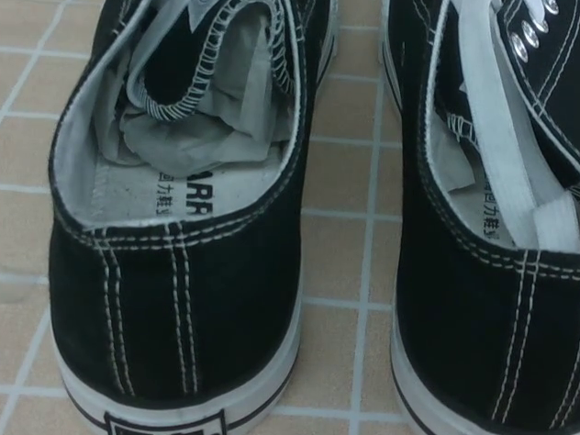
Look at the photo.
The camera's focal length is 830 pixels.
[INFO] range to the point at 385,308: 26.4 centimetres.
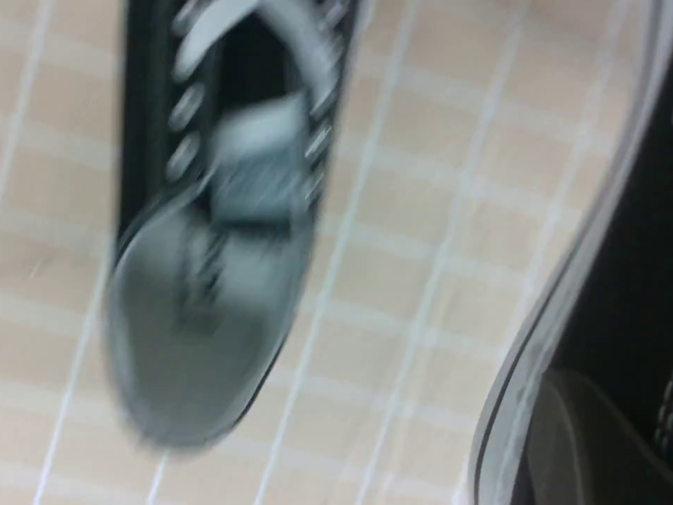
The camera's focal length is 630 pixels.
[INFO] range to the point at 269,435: 29.7 centimetres.
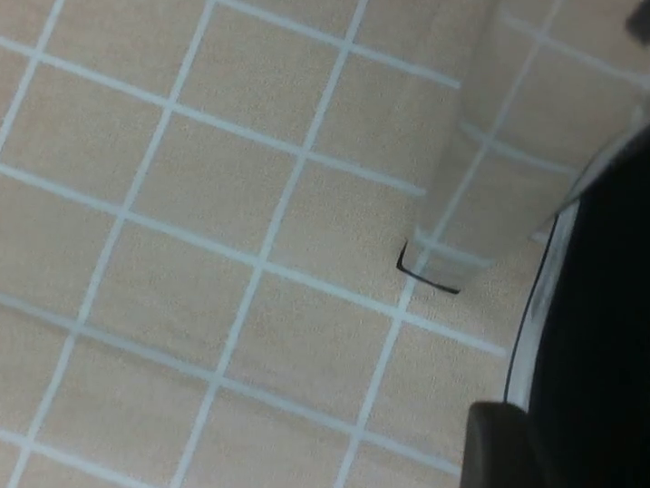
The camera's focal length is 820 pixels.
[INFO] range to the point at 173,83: 27.3 centimetres.
